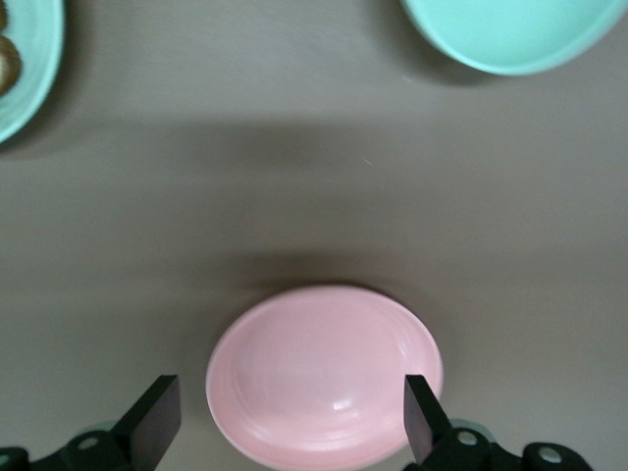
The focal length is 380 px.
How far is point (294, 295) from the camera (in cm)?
30.3
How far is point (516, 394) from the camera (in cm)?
37.0
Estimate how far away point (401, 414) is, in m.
0.353
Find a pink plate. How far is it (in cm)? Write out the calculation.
Pixel: (306, 372)
Endpoints: (207, 378), (442, 378)
Apparent size = 442 − 207 = 235 px
True size ≈ 19.9 cm
Distance from the camera = focal length × true size ÷ apparent size = 380 × 19.9 ÷ 235 = 32.2 cm
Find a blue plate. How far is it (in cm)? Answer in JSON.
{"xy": [35, 25], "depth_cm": 22.3}
